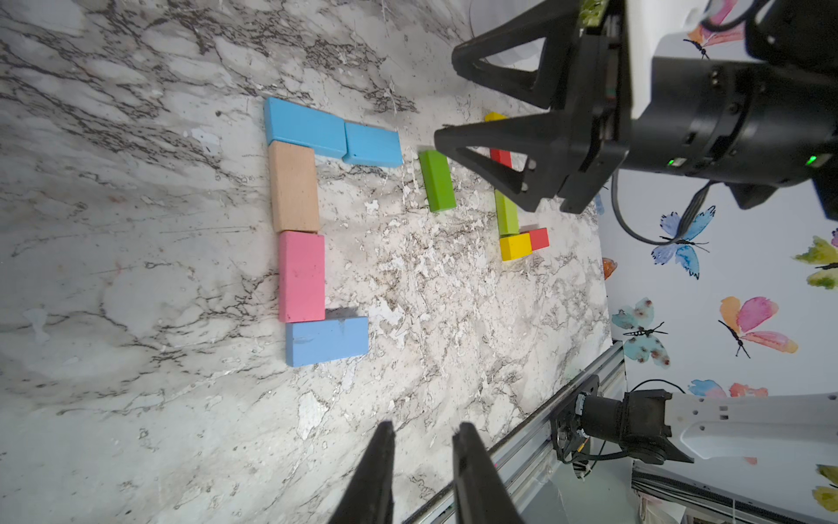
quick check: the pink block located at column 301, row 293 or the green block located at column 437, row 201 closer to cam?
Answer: The pink block.
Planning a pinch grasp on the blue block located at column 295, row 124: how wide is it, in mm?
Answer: 30 millimetres.
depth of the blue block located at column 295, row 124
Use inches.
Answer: 8.6 inches.
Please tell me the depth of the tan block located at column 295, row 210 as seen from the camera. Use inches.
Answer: 8.4 inches.
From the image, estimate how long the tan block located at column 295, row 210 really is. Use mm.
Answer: 60 millimetres.
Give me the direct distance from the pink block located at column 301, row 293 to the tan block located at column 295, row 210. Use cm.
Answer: 5.7 centimetres.
